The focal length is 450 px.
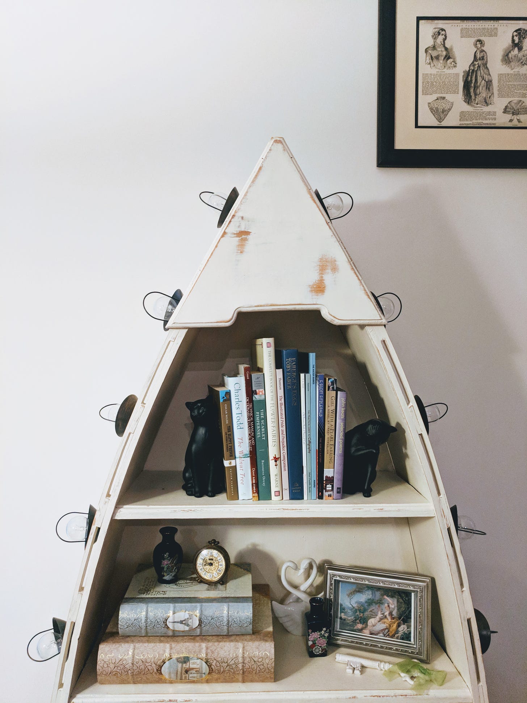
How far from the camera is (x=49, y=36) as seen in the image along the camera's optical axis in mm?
1199

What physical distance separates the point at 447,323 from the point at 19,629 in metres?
1.38

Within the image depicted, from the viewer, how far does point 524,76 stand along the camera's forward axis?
1.22 metres

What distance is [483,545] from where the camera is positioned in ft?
3.98

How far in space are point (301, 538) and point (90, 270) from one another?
0.88 m

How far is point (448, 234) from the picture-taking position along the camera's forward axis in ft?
4.03

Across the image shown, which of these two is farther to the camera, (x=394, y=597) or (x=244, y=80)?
(x=244, y=80)

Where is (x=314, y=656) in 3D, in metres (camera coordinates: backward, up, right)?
(-0.97, -0.65, 0.11)

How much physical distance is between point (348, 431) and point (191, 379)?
0.42 m

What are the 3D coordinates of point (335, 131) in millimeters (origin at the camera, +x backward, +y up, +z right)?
(-1211, 587, 192)

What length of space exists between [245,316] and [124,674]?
2.66ft

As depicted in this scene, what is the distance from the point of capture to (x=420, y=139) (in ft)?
3.99

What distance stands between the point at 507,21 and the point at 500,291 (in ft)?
2.35

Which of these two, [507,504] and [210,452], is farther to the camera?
[507,504]

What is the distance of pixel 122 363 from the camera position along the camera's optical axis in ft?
3.94

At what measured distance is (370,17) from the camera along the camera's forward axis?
3.96 ft

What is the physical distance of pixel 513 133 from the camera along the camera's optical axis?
4.01ft

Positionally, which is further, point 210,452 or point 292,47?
point 292,47

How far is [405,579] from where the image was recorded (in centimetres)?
97

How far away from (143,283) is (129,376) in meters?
0.25

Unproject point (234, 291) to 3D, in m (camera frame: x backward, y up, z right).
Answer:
(-0.86, 0.11, -0.05)
